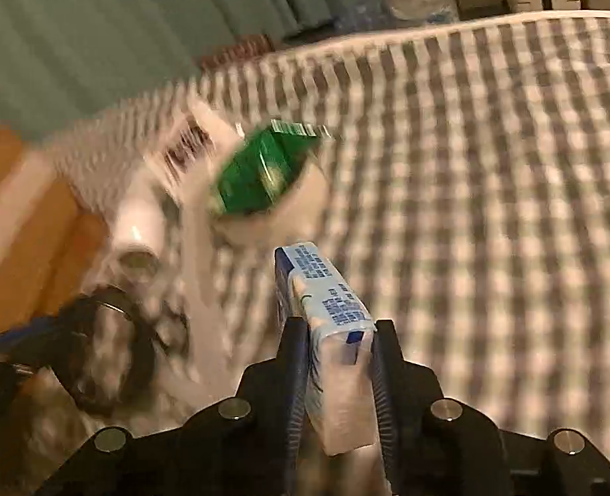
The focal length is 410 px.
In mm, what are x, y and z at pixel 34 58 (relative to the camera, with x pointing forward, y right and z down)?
(794, -707, -465)

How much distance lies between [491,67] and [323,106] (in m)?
0.129

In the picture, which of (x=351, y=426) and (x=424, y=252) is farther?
(x=424, y=252)

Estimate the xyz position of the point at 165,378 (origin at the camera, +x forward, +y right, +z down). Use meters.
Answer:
(0.224, -0.083, 0.077)

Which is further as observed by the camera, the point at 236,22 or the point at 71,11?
the point at 236,22

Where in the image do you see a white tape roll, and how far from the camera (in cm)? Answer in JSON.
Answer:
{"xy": [300, 211], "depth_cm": 24.2}

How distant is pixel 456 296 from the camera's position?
0.181m

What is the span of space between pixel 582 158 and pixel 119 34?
1252 mm

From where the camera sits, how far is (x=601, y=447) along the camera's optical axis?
0.114 metres

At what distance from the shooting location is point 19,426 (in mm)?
247

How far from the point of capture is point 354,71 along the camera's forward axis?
0.953 ft

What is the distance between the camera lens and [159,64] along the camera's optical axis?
118.0cm

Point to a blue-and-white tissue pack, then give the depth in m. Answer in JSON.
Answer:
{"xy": [326, 304], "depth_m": 0.119}

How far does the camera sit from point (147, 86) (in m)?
1.138

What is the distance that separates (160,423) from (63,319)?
79mm

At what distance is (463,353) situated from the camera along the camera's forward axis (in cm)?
16.5

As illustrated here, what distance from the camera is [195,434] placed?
6.9 centimetres

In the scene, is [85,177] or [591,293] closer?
[591,293]

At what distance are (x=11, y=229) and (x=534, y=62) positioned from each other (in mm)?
391
